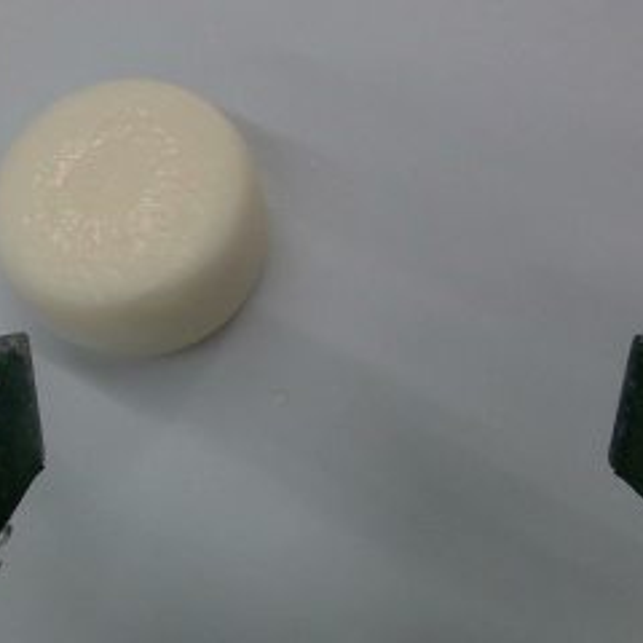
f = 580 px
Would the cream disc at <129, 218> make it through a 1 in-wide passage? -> Nope
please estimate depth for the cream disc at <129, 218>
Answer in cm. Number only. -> 12.8
